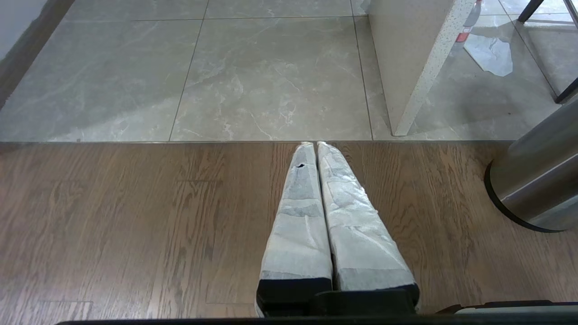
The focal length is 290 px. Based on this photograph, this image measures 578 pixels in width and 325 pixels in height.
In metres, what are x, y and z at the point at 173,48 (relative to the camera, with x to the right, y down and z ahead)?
(-0.450, -0.456, 1.131)

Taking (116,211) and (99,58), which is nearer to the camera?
(116,211)

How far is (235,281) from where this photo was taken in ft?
2.237

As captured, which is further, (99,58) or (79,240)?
(99,58)

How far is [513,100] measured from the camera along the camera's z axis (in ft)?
3.074

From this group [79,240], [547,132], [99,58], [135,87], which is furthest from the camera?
[99,58]

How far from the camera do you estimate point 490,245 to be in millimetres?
711

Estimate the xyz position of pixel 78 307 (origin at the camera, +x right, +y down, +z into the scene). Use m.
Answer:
(-0.485, 0.325, 0.667)

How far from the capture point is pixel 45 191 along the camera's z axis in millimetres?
820

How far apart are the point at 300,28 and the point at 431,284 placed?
39.59 inches

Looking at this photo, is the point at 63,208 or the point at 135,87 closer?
the point at 63,208

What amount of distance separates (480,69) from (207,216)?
103.1cm

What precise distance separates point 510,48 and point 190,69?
3.870 feet

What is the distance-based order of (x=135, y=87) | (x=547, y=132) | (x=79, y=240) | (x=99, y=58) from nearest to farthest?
1. (x=547, y=132)
2. (x=79, y=240)
3. (x=135, y=87)
4. (x=99, y=58)

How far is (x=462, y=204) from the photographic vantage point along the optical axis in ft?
2.513

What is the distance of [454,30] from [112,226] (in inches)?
35.95

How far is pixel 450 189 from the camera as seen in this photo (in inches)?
31.01

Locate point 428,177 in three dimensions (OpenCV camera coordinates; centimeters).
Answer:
(38.5, 3.0, 80.9)

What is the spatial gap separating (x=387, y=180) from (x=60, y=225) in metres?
0.884

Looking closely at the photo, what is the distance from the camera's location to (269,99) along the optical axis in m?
0.974

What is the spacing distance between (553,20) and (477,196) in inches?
36.00

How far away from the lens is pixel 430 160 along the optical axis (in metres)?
0.835

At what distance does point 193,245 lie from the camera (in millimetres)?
728
